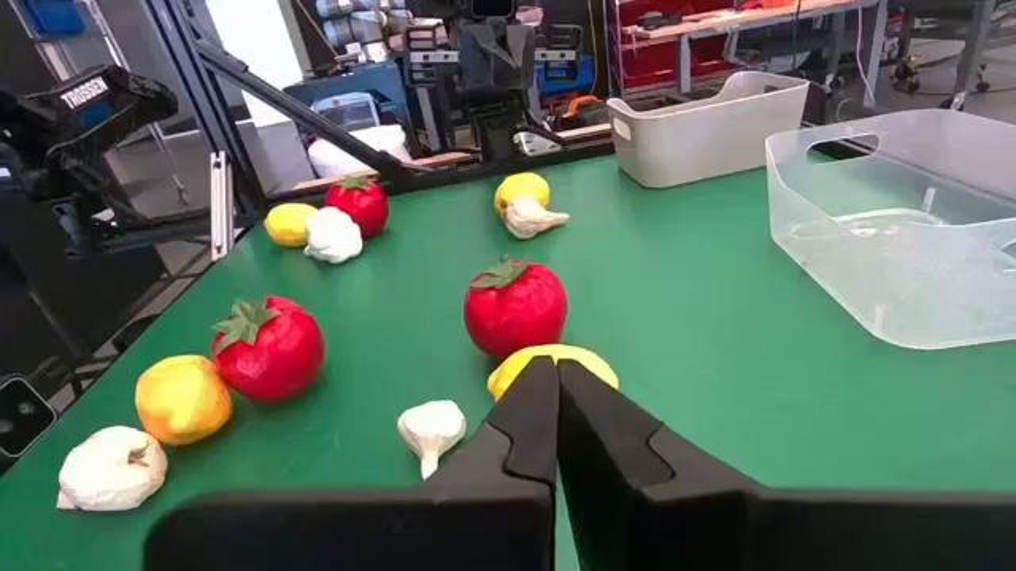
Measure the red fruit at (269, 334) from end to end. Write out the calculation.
Actual span ≈ 6.9 cm
Endpoints: (269, 297), (269, 402)
Apparent span = 402 - 297 = 105 px
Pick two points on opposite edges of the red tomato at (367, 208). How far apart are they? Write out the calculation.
Actual span ≈ 6.5 cm
Endpoints: (340, 184), (385, 223)
Apparent span = √((385 - 340)² + (223 - 184)²) = 60 px
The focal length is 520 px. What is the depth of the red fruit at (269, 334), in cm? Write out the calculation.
Distance = focal length × actual span / apparent span = 520 × 6.9 / 105 = 34.2 cm
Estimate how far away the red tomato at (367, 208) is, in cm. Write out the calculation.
Distance = focal length × actual span / apparent span = 520 × 6.5 / 60 = 56.3 cm
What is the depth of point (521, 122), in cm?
71.4
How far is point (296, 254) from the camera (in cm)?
59.5
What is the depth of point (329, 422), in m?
0.33
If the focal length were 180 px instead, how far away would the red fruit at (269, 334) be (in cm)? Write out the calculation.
Distance = focal length × actual span / apparent span = 180 × 6.9 / 105 = 11.8 cm
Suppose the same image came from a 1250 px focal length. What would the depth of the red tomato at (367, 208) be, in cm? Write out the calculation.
Distance = focal length × actual span / apparent span = 1250 × 6.5 / 60 = 135.4 cm
